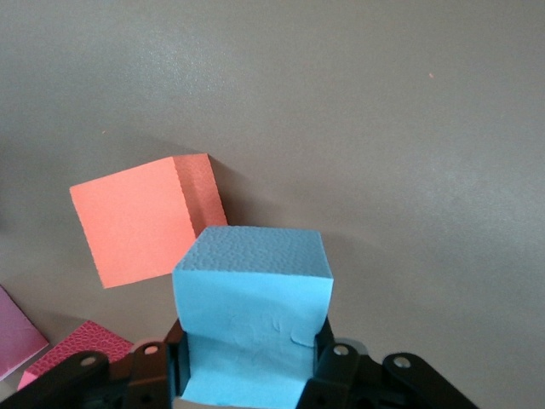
Depth estimate for pixel column 112, row 269, please. Answer in centimetres. Leave out the unit. 19
Measure how far pixel column 470, row 386 and pixel column 258, row 104 are from each other. Answer in centimetres. Leave out the unit. 25
From this vantage point, how far off is pixel column 218, row 355? Answer in centimetres. Leave out the unit. 13
Is the gap between the camera and pixel column 464, row 397 smaller than 15 centimeters? (yes/no) yes
